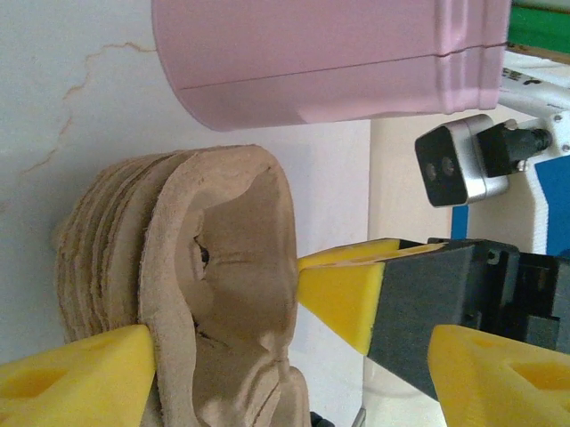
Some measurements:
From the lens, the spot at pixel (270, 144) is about 287 mm away.
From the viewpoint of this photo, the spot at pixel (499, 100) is 146 mm away.
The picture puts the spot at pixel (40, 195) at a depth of 135 mm.
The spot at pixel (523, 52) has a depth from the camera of 121 mm.
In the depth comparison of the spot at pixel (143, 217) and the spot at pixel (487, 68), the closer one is the spot at pixel (143, 217).
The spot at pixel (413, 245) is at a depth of 194 mm.
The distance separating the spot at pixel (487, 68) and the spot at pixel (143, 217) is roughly 130 mm.
